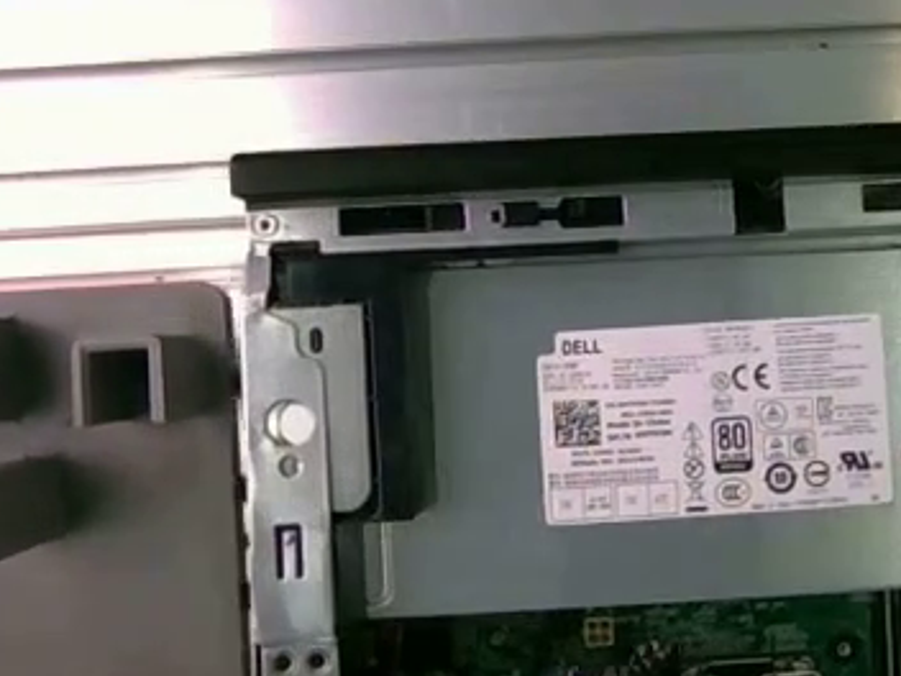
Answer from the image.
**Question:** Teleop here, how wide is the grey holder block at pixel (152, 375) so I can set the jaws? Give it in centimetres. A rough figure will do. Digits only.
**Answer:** 4

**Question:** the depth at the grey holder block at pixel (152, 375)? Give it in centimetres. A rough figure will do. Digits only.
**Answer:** 33

